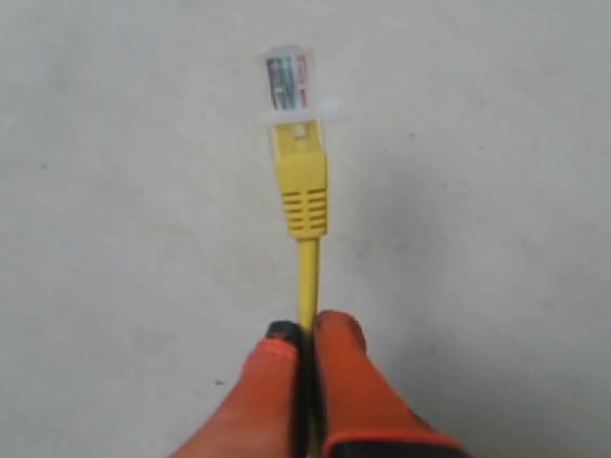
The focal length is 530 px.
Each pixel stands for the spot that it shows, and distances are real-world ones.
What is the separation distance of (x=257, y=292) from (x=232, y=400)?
81 millimetres

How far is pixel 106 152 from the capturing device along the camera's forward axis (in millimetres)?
152

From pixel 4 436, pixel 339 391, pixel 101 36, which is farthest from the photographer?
pixel 4 436

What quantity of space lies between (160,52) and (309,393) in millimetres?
100

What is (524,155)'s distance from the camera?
0.17m

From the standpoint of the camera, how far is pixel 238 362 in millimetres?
170

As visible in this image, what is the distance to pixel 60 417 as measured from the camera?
16.7 centimetres

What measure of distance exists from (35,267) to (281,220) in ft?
0.24

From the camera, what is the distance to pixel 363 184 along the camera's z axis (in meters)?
0.16

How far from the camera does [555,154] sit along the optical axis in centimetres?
16.9

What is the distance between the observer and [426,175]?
0.541 ft

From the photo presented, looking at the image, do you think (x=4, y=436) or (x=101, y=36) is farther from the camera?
(x=4, y=436)

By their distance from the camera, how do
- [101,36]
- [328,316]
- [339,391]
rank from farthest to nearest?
1. [101,36]
2. [328,316]
3. [339,391]

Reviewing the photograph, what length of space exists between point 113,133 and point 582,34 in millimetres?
142

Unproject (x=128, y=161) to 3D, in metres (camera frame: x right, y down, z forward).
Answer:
(-0.051, -0.019, 0.153)

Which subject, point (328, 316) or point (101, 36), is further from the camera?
point (101, 36)

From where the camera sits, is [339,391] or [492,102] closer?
[339,391]

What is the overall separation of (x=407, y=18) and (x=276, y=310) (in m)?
0.10

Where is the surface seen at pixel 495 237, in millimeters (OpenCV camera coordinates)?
(61, 3, 172)

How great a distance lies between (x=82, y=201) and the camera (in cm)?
15.4

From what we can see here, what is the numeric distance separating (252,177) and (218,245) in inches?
0.91

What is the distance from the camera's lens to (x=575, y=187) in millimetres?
172

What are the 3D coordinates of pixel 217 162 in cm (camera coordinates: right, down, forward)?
(-2.6, -1.9, 15.6)
